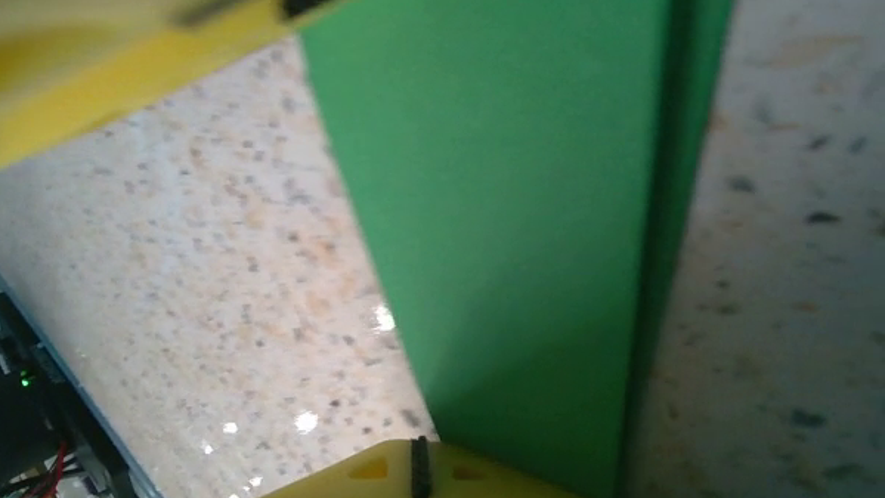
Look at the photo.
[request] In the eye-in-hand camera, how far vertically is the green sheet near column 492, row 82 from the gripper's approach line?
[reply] up by 6.2 centimetres
